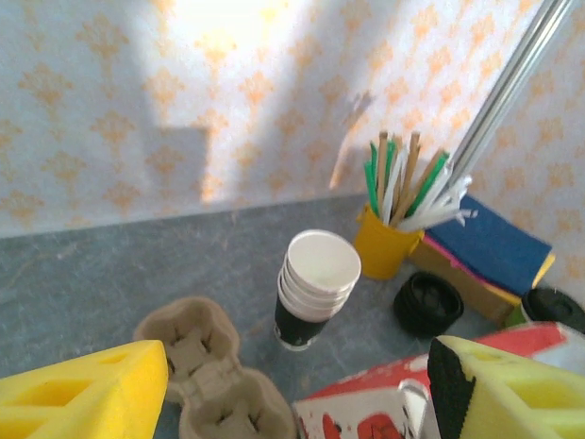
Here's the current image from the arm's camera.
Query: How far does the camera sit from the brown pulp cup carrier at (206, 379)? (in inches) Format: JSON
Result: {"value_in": 15.5}
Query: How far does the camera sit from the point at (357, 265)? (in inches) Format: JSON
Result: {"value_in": 17.1}
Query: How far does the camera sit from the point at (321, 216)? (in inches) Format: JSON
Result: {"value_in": 29.0}
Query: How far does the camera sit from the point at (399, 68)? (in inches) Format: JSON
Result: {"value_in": 26.6}
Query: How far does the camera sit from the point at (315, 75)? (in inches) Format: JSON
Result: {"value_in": 24.2}
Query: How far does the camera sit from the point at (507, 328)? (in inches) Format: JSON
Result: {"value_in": 22.2}
